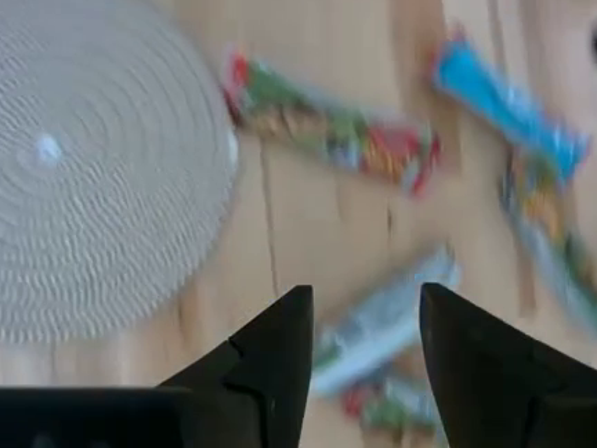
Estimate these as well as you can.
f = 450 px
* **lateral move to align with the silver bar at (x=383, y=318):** Right by 2.0 centimeters.
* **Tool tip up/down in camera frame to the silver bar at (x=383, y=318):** Down.
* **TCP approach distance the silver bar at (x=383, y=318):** 12.4 centimeters.
